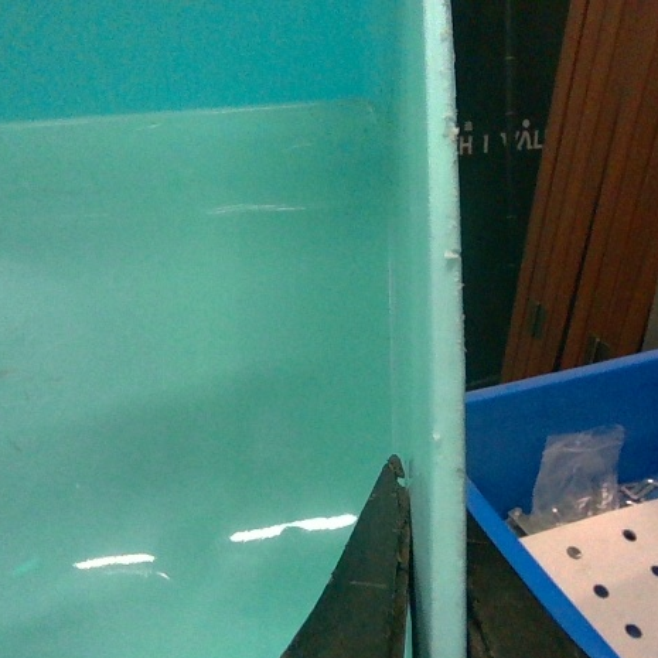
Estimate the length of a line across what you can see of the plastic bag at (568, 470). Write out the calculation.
Physical size ≈ 8.8 cm
Opposite edges: (562, 435), (578, 519)
Apparent size = √((578 - 562)² + (519 - 435)²) = 86 px
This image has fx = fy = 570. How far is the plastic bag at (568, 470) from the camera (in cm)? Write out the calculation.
Distance = focal length · physical size / apparent size = 570 · 8.8 / 86 = 58.3 cm
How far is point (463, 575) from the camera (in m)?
0.072
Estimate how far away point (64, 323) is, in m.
0.175
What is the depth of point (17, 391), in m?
0.174
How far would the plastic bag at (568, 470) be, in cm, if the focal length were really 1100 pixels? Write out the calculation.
Distance = focal length · physical size / apparent size = 1100 · 8.8 / 86 = 112.6 cm
